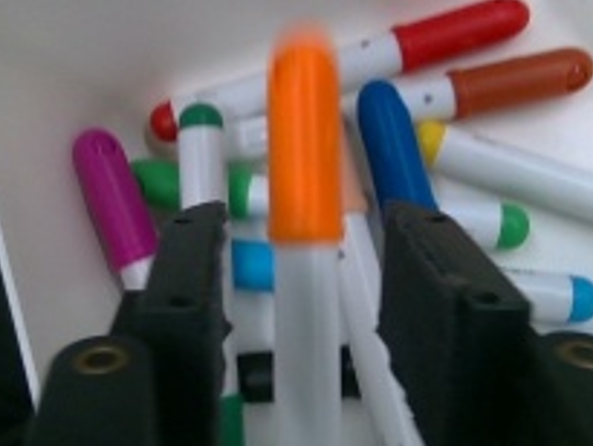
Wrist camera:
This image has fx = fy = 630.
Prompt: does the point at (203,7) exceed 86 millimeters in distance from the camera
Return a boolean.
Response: true

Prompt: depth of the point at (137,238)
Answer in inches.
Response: 7.5 inches

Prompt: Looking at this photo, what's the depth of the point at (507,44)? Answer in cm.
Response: 22.5 centimeters

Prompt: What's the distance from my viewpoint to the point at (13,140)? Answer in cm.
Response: 15.6 centimeters

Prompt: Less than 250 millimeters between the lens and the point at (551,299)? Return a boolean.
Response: true

